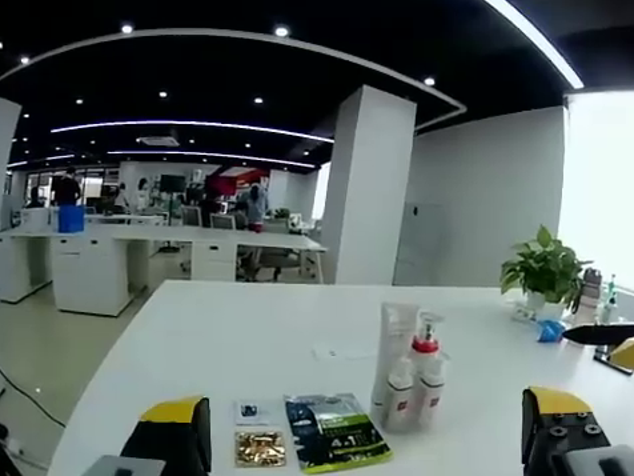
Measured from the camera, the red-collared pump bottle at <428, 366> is 33 centimeters away.
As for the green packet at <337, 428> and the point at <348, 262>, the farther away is the point at <348, 262>.
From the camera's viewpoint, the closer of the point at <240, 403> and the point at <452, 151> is the point at <240, 403>.
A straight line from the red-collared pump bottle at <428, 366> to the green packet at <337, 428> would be 15 centimeters long.
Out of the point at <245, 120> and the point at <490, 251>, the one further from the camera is the point at <245, 120>.
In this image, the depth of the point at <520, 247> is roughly 99 centimeters.
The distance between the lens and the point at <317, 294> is 101 centimeters.
